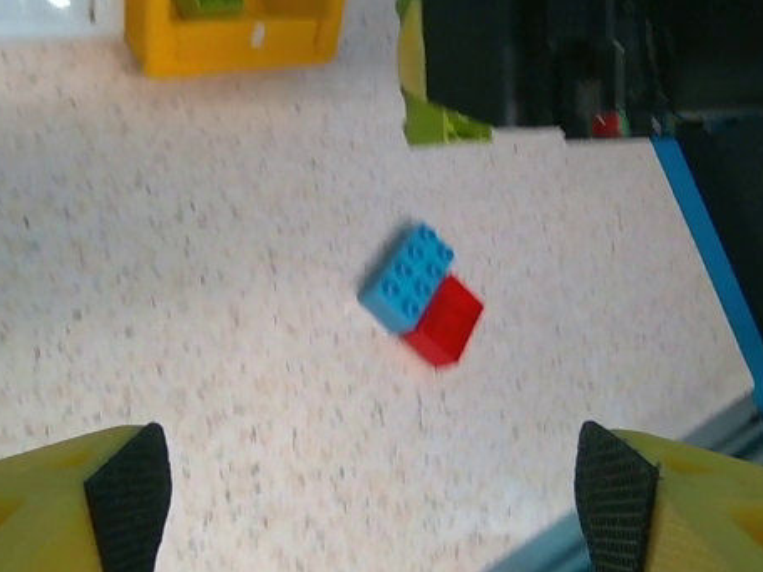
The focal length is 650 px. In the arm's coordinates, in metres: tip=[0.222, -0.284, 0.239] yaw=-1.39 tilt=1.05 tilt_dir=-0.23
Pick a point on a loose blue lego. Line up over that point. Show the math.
Loose blue lego: pixel (409, 275)
Where the gripper would land: (58, 505)
Gap right in the image ~ 0.161 m
Gap up in the image ~ 0.128 m
Image right, in the arm's axes = (cos(yaw), sin(yaw)) = (cos(-1.39), sin(-1.39)) = (0.180, -0.984)
Image up, in the arm's axes = (-sin(yaw), cos(yaw)) = (0.984, 0.180)
Move = gap right * image right + gap up * image up = 0.161 * (0.180, -0.984) + 0.128 * (0.984, 0.180) = (0.155, -0.135) m
New position = tip + move = (0.222, -0.284) + (0.155, -0.135) = (0.377, -0.419) m
Length of the move = sqrt(0.155**2 + (-0.135)**2) = 0.206 m
Lined up before the move (within 0.02 m)? 0.206 >= 0.02, so no
